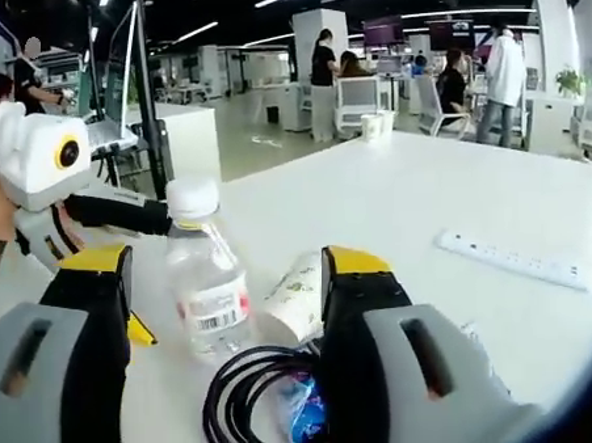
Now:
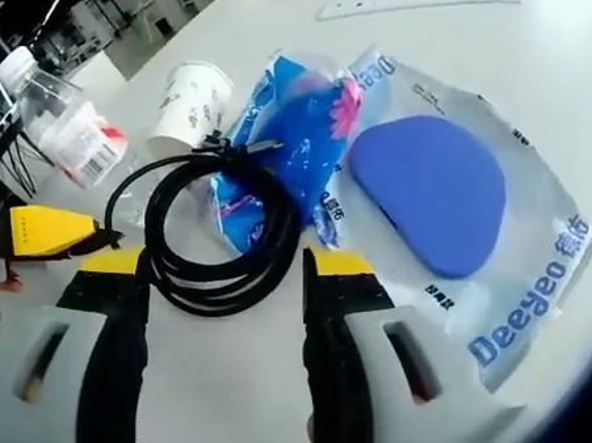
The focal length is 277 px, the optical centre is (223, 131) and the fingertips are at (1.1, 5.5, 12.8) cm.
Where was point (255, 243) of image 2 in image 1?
[306, 437]
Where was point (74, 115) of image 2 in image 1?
[225, 283]
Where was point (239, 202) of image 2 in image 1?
[308, 400]
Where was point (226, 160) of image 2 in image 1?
[316, 357]
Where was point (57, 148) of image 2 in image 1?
[190, 300]
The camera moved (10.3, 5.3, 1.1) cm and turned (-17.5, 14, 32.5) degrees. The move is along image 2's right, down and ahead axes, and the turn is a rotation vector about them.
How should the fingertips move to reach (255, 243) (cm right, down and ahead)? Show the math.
Match in image 1: (306, 437)
Lens distortion: too large to triangulate
Depth ≈ 15.0 cm
Right of the camera ≈ 1.8 cm
Down from the camera ≈ 6.5 cm
From the fingertips = (right, down, depth) - fingertips = (1.8, 6.5, 15.0) - (1.1, 5.5, 12.8) = (0.7, 1.0, 2.2) cm
Between the fingers? no
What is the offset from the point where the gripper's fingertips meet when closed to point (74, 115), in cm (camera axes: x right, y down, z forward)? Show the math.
Match in image 1: (225, 283)
Lens distortion: too large to triangulate
Depth ≈ 17.1 cm
Right of the camera ≈ -10.3 cm
Down from the camera ≈ -1.1 cm
From the fingertips = (right, down, depth) - fingertips = (-10.3, -1.1, 17.1) - (1.1, 5.5, 12.8) = (-11.4, -6.6, 4.3) cm
Between the fingers? no
